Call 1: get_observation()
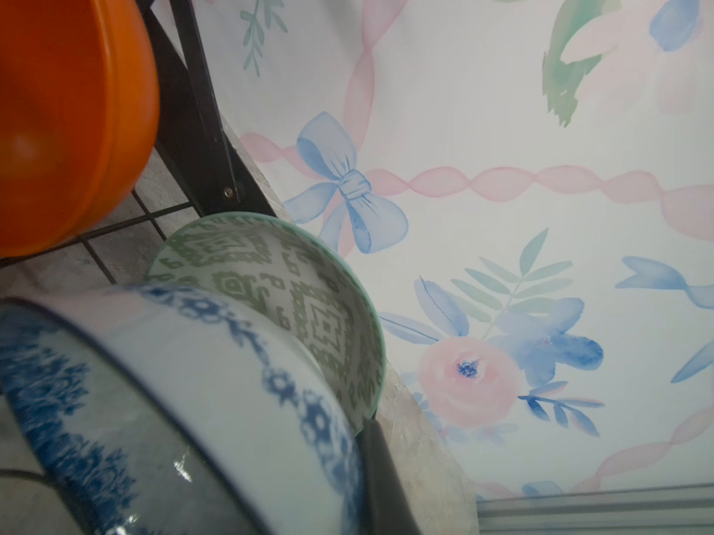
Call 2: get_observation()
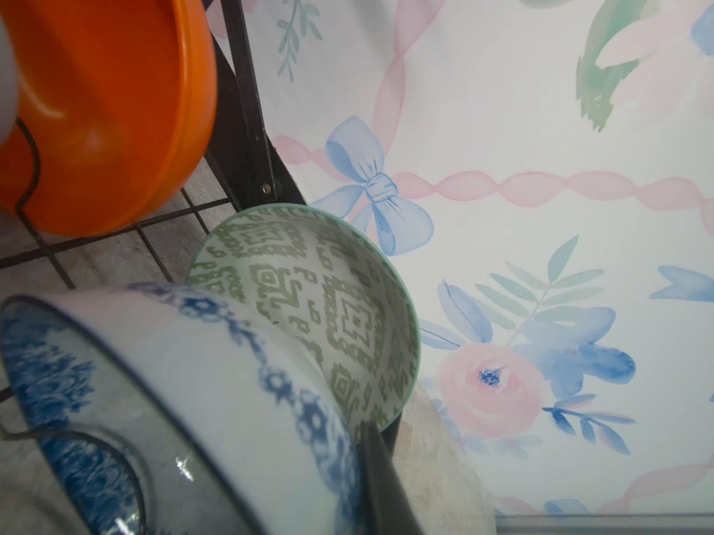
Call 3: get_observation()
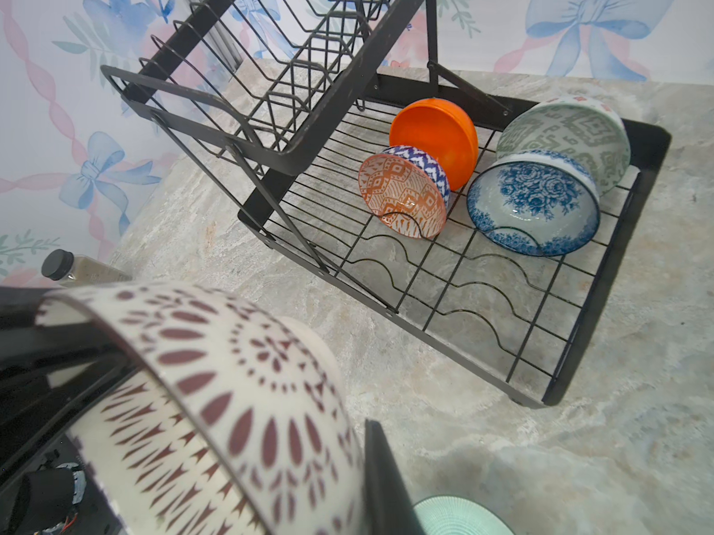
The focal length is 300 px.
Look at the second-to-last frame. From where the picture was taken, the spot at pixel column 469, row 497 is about 394mm away.
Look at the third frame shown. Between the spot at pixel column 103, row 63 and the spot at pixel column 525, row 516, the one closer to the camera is the spot at pixel column 525, row 516.
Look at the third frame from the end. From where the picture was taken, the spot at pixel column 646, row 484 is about 398mm away.
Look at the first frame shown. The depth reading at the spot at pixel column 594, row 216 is 278mm.
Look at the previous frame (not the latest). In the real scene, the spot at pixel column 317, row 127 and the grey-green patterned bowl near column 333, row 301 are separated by 199mm, point to point.
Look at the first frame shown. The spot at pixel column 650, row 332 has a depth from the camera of 314mm.
